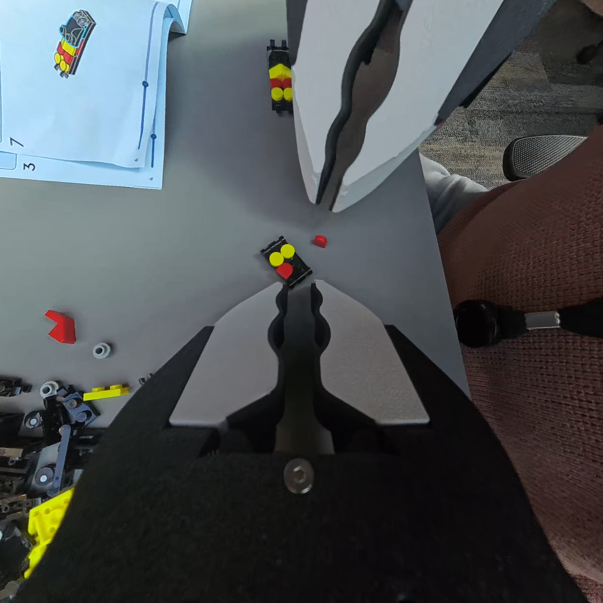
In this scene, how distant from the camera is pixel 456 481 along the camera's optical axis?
5.2 cm

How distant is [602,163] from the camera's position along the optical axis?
13.3 centimetres

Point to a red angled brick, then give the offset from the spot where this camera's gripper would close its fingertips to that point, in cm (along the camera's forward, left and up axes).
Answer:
[62,328], offset (-1.9, 11.8, -2.3)

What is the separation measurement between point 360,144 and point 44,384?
230 mm

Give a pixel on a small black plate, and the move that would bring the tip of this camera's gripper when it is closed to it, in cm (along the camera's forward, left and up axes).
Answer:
(301, 266), offset (0.4, 0.0, 1.1)

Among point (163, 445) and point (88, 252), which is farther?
point (88, 252)

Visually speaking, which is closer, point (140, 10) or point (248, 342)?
point (248, 342)

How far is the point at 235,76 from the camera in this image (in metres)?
0.178

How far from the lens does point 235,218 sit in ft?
0.511

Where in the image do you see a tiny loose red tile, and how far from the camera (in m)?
[319, 241], 0.152 m

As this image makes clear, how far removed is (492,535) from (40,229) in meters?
0.219

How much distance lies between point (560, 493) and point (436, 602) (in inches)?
6.58

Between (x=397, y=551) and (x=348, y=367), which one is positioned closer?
(x=397, y=551)

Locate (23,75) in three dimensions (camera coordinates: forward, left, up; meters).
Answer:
(0.141, 0.155, 0.126)

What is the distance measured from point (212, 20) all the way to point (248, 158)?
0.392 ft

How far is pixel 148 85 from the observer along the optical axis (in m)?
0.149

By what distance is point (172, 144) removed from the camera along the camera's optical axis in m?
0.162

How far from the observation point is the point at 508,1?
79 mm

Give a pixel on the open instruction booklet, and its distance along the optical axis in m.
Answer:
(81, 98), 0.146 m

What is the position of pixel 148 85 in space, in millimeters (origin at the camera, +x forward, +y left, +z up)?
(149, 90, 127)

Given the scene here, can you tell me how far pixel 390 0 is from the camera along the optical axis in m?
0.090
